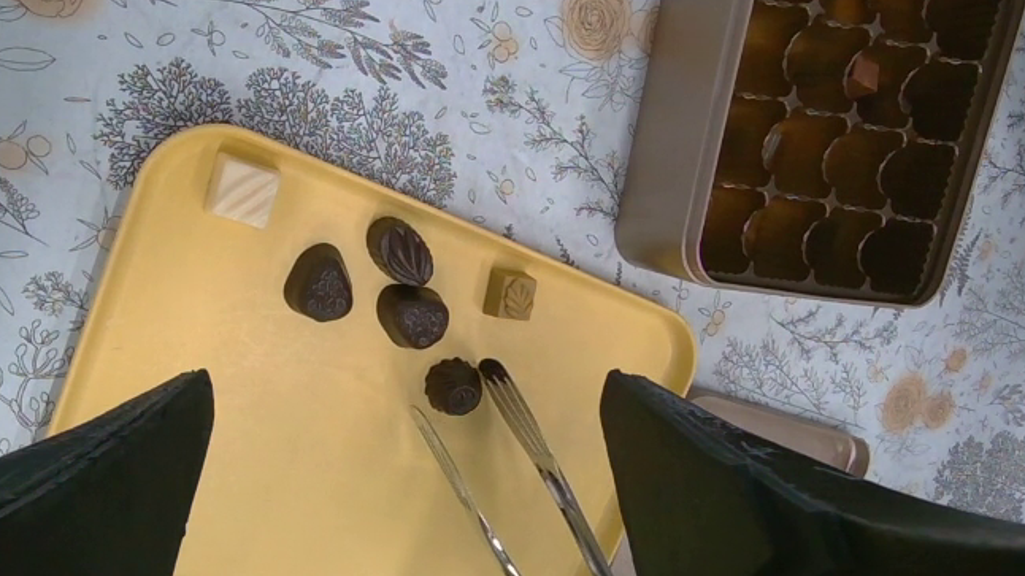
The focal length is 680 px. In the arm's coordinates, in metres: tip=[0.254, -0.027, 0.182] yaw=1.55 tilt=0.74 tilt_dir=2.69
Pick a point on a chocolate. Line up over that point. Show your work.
Chocolate: at (316, 289)
Where the gripper would land: (279, 272)
Offset right in the image ≈ 0.014 m
Offset up in the image ≈ -0.007 m
Image right, in the arm's axes = (cos(yaw), sin(yaw)) = (cos(1.55), sin(1.55)) = (0.021, 1.000)
Image up, in the arm's axes = (-sin(yaw), cos(yaw)) = (-1.000, 0.021)
Move = offset right * image right + offset up * image up = 0.014 * (0.021, 1.000) + (-0.007) * (-1.000, 0.021) = (0.007, 0.014) m
Goal = tip + move = (0.254, -0.027) + (0.007, 0.014) = (0.261, -0.013) m
Distance to move = sqrt(0.007^2 + 0.014^2) = 0.016 m
Lined up to begin with (within 0.02 m)? 0.016 < 0.02, so yes
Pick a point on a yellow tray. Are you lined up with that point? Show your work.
Yellow tray: at (335, 554)
Where the gripper would land: (279, 272)
Offset right in the image ≈ 0.023 m
Offset up in the image ≈ -0.148 m
Image right, in the arm's axes = (cos(yaw), sin(yaw)) = (cos(1.55), sin(1.55)) = (0.021, 1.000)
Image up, in the arm's axes = (-sin(yaw), cos(yaw)) = (-1.000, 0.021)
Move = offset right * image right + offset up * image up = 0.023 * (0.021, 1.000) + (-0.148) * (-1.000, 0.021) = (0.148, 0.020) m
Goal = tip + move = (0.254, -0.027) + (0.148, 0.020) = (0.402, -0.007) m
Distance to move = sqrt(0.148^2 + 0.020^2) = 0.149 m
Lined up (within 0.02 m)? 0.149 >= 0.02, so no
